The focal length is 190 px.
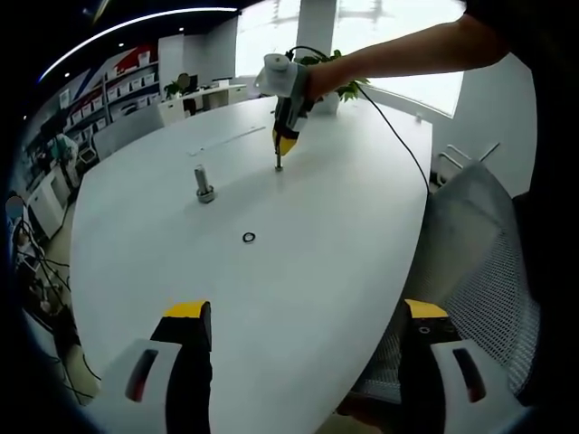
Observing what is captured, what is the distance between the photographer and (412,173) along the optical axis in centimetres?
46.4

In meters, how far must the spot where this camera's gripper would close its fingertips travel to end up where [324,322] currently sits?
0.091

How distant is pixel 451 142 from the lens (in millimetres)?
1682

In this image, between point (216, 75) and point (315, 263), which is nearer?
point (315, 263)

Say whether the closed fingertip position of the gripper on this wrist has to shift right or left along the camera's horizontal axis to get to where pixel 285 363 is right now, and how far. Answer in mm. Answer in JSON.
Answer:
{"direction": "left", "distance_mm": 19}

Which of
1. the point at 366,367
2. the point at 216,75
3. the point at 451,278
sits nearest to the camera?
the point at 366,367

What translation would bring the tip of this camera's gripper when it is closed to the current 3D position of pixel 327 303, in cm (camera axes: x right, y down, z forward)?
(2.7, 3.6, 8.8)

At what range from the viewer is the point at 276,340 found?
6.64 inches

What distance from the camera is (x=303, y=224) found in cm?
29.1

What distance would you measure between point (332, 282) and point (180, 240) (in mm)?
228

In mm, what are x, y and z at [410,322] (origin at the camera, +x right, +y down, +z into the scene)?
(58, 54, 79)

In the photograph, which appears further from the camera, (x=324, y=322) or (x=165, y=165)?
(x=165, y=165)

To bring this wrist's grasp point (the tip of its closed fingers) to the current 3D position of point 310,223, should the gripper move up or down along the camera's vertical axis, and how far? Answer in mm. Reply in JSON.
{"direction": "up", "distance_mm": 54}

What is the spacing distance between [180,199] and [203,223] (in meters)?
0.101

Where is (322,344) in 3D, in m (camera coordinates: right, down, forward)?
(0.022, 0.128, 0.168)

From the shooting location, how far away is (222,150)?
48.0 centimetres

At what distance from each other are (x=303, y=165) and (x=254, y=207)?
17.7cm

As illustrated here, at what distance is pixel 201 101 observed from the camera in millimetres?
2649

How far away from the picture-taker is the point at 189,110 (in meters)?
2.528

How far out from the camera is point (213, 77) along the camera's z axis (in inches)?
134.70

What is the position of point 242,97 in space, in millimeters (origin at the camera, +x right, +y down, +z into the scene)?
(-1055, -2204, 2768)

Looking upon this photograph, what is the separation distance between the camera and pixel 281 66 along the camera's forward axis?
208 millimetres

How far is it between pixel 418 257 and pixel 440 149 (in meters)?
2.421

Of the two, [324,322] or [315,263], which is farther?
[315,263]

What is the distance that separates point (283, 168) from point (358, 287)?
29.8 centimetres

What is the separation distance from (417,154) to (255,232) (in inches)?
25.84

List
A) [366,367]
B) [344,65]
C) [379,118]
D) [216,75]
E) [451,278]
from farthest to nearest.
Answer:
[216,75] > [379,118] > [344,65] > [451,278] > [366,367]
